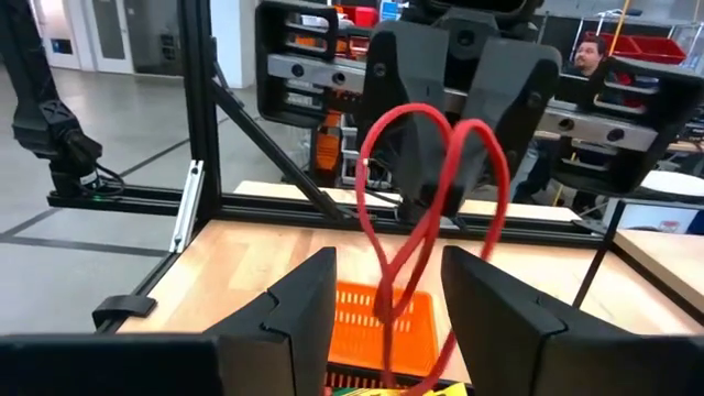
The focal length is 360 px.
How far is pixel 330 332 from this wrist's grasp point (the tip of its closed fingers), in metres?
0.029

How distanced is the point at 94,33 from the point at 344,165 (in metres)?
4.293

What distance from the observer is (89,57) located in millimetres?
4570

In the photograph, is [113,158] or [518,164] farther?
[113,158]

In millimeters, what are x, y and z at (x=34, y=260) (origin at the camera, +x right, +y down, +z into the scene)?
(-1594, 306, 1755)

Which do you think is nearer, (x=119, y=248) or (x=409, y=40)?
(x=409, y=40)

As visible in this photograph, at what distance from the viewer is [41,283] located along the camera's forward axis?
5.284 feet

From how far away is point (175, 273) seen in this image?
0.479 metres

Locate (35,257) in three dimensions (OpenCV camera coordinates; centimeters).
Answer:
(-160.6, 29.9, 177.4)

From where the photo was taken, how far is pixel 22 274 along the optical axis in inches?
65.14

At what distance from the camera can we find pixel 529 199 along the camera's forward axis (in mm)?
2569

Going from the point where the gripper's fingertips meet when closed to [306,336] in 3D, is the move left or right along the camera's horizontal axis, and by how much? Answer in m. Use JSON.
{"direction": "left", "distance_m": 0.020}

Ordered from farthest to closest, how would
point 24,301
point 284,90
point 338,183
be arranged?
1. point 338,183
2. point 24,301
3. point 284,90

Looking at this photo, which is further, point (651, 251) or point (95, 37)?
point (95, 37)

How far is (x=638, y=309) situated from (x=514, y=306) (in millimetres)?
576

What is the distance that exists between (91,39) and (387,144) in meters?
5.815

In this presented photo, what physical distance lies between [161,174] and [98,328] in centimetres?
259.4

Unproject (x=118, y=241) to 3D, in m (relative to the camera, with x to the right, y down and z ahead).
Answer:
(-1.322, 0.239, 1.976)

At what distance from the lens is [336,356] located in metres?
0.374

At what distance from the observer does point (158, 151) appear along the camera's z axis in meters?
3.112

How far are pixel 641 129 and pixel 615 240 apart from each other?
29.1 cm

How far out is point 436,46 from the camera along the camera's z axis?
0.453ft

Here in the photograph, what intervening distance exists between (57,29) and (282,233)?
564.7 cm

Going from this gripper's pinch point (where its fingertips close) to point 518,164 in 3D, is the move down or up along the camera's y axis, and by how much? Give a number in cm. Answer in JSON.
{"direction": "up", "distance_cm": 3.3}

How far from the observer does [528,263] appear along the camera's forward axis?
579 mm

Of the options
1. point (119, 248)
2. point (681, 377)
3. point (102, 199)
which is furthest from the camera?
point (119, 248)

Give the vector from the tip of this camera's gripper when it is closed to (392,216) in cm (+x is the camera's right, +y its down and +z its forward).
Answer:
(6.0, 1.4, 55.1)
